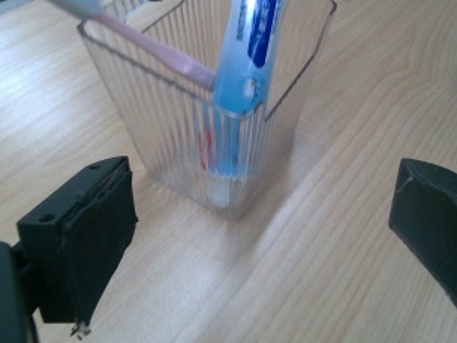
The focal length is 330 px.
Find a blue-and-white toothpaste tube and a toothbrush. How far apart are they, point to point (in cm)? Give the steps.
Blue-and-white toothpaste tube: at (250, 42), depth ≈ 16.6 cm
Toothbrush: at (177, 57), depth ≈ 18.4 cm
Difference in the image plane ≈ 4.1 cm
Depth difference = 18.4 - 16.6 = 1.8 cm
Straight-line distance = √(difference in the image plane² + depth difference²) = √(4.1² + 1.8²) = 4.5 cm
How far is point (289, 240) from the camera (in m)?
0.216
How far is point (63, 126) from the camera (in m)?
0.264
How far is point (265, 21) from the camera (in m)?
0.164
